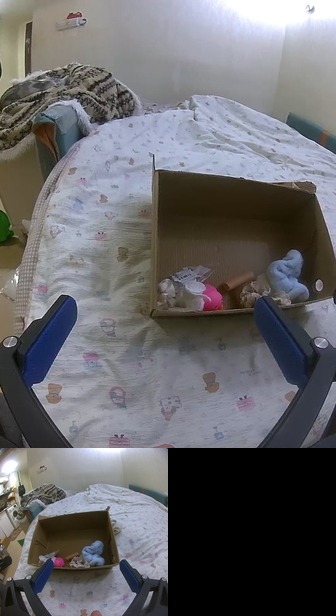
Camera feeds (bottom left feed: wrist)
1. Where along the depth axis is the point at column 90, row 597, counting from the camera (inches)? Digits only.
6.8
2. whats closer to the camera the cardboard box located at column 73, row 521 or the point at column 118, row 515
cardboard box located at column 73, row 521
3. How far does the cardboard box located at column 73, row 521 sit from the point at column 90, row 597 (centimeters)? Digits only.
27.3
